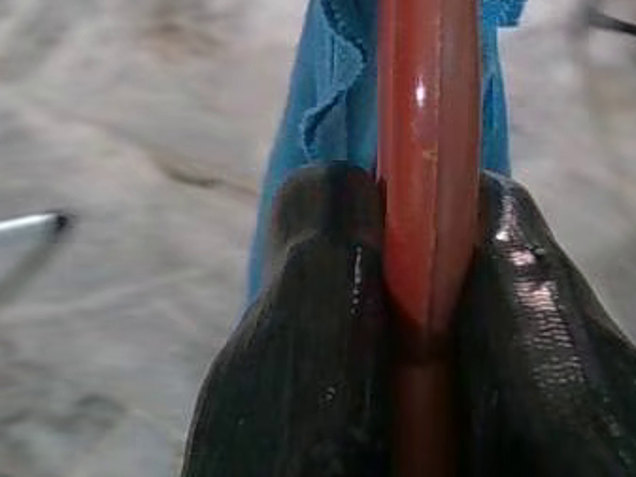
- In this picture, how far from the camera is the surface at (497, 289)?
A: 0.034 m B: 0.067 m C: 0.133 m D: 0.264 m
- B: 0.067 m
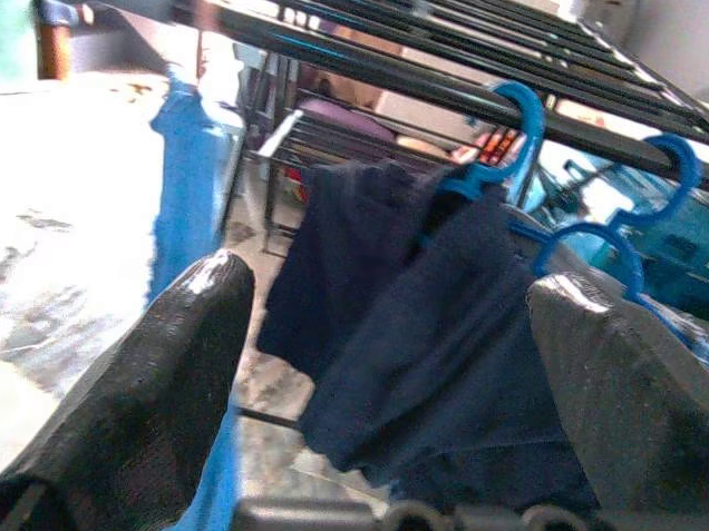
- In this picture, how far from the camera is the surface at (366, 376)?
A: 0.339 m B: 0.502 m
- A: 0.339 m
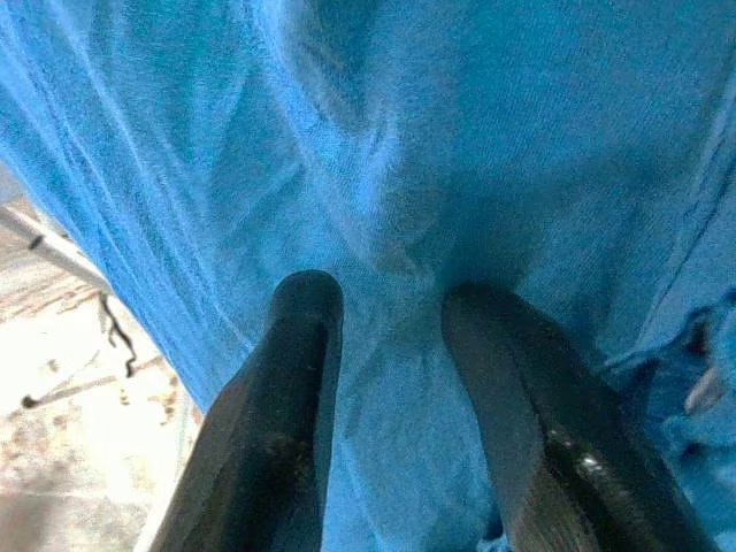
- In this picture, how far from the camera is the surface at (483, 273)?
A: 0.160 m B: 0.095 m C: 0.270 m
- B: 0.095 m
